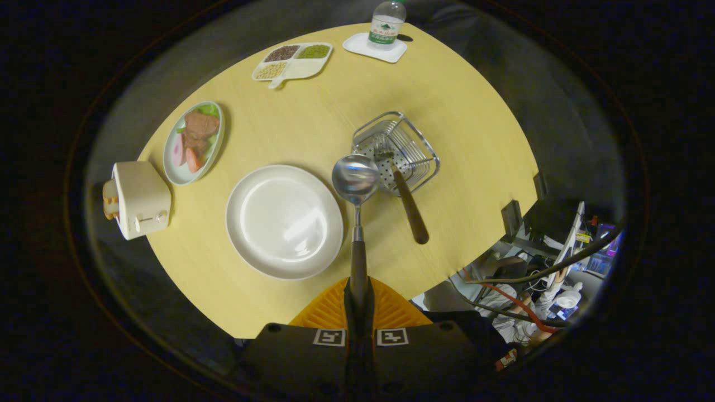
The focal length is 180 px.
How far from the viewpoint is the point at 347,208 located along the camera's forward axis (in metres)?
0.300

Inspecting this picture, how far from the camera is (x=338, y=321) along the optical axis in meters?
0.077

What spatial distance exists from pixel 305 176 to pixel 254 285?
0.272 m

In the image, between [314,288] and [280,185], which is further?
[314,288]

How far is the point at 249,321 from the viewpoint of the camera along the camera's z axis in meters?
0.303

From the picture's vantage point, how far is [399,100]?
28.6cm

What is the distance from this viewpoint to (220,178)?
267mm

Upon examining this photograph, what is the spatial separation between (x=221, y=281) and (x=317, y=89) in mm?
500

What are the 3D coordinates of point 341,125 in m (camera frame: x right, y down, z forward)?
(-0.036, -0.162, 0.282)

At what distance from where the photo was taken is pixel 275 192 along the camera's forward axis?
10.86 inches

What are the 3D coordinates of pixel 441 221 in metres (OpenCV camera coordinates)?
(0.147, 0.029, 0.315)

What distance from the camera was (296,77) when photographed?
24.6 centimetres

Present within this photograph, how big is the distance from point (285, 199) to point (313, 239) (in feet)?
0.295

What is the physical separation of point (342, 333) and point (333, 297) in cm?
4.4

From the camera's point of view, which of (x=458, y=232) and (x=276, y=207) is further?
(x=458, y=232)

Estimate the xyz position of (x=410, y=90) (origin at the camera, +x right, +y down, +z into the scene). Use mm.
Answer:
(98, -270, 285)

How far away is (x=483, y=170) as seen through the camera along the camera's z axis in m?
0.314

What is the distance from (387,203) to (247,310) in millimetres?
421

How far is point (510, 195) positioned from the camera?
1.061 ft

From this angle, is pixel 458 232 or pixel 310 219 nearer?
pixel 310 219

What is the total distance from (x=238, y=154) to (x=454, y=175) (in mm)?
405
